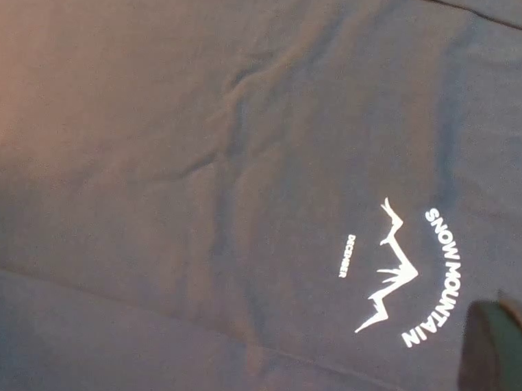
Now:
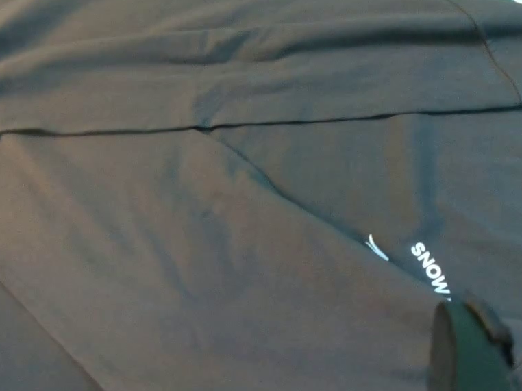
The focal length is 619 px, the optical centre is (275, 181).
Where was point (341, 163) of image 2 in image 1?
[363, 125]
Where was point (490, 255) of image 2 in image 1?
[501, 225]
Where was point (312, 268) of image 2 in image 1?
[327, 225]
